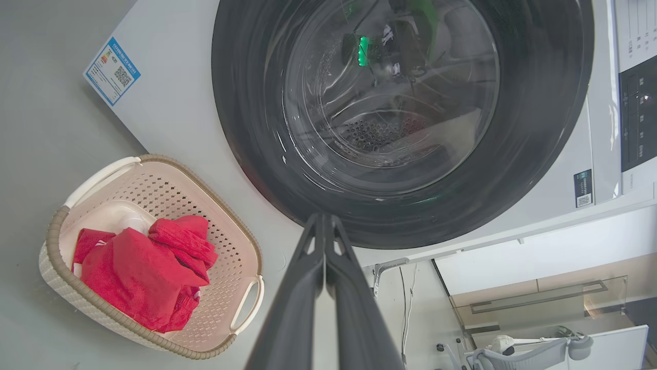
the spot at 452,185 depth (from camera) = 36.4 centimeters
the spot at 452,185 to the spot at 220,38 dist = 38.2 centimeters
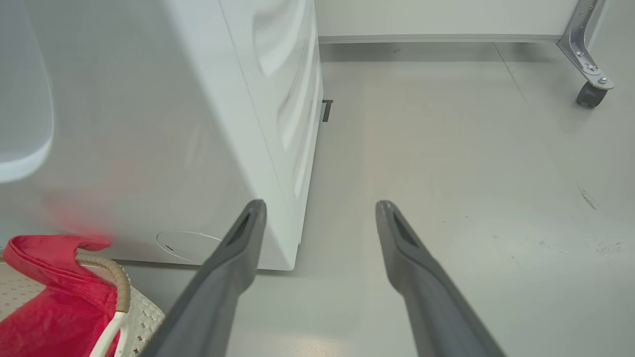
the spot at 622,243 depth (from camera) = 38.3 centimeters
the spot at 313,333 to the spot at 392,87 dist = 55.7 centimeters
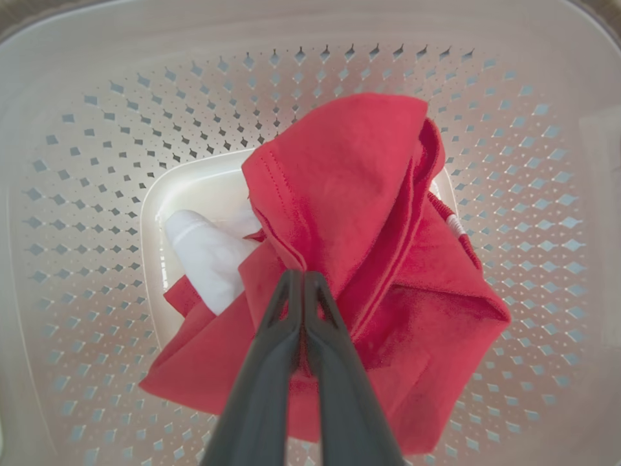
the spot at 103,346 depth (from camera) = 19.8 centimeters
the spot at 524,86 to the spot at 128,341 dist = 26.9 centimeters
